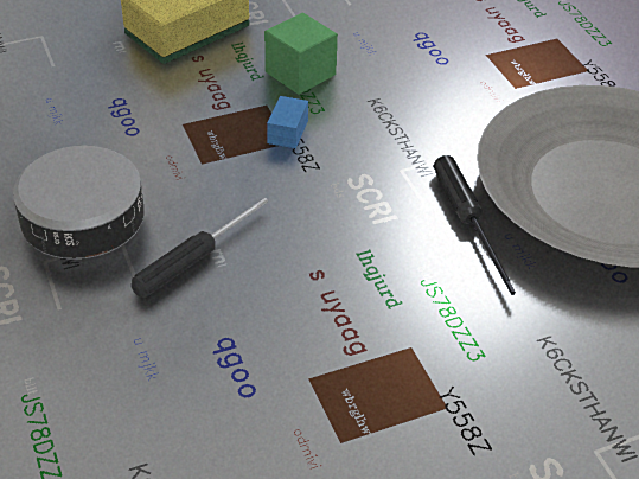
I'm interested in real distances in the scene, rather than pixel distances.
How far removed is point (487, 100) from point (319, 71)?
13.6 centimetres

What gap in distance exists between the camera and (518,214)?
28.88 inches

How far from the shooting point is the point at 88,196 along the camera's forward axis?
713 mm

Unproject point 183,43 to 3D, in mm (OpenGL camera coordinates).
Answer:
(-112, 161, -880)

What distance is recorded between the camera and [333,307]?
694 millimetres

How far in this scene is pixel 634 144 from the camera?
31.95 inches

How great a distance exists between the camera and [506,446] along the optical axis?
621mm

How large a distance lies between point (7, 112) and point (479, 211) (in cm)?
37.2

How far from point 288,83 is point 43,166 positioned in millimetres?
218

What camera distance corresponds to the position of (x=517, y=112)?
0.810m

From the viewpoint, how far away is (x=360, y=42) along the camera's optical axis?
2.981 feet

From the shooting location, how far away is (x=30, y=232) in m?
0.712

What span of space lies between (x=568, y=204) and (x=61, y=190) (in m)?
0.352

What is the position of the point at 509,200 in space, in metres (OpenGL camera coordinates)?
(0.131, 0.027, -0.745)
